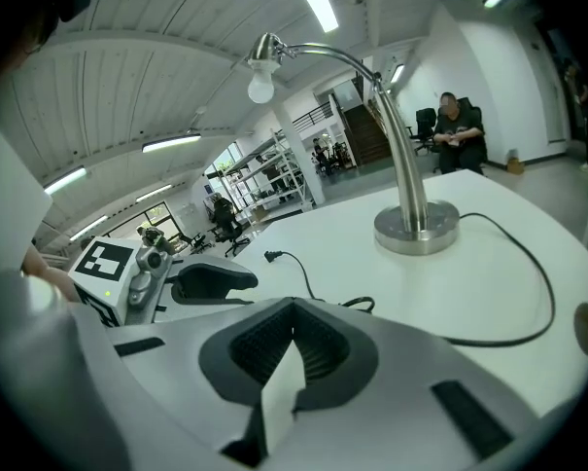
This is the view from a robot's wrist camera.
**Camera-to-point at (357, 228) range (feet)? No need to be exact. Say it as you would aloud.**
One foot

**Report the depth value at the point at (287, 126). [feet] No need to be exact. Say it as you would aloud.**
Nine feet

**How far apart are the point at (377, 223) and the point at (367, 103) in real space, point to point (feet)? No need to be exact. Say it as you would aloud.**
Twenty-one feet

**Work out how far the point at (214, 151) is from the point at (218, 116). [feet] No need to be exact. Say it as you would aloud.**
Five feet

